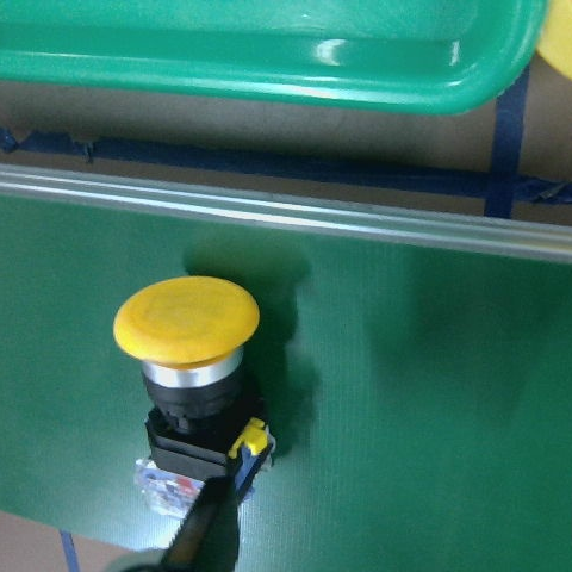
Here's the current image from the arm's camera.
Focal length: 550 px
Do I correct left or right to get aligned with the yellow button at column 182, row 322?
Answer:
Left.
